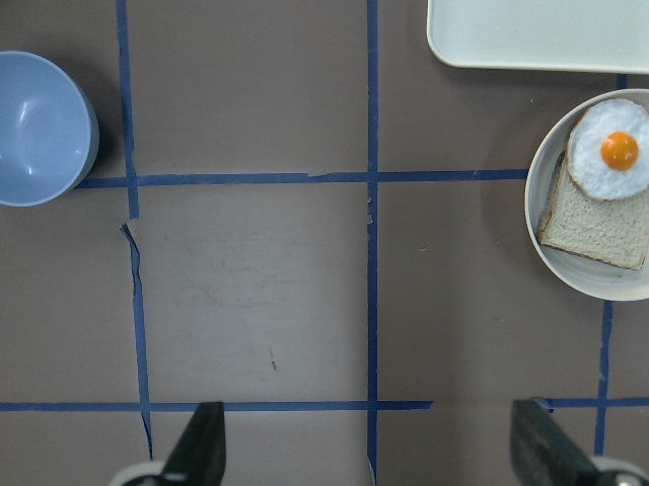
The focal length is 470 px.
Using clock directions with 12 straight ahead, is the bread near [606, 232] nearer 3 o'clock or 9 o'clock for someone behind the camera facing the same way?
3 o'clock
Gust hitting the plate near [595, 278] on its centre-facing side: would it move right or left in the photo?
right
If the photo is rotated 90 degrees clockwise, which ends up farther left: the fried egg near [609, 139] or the bread near [606, 232]?
the bread
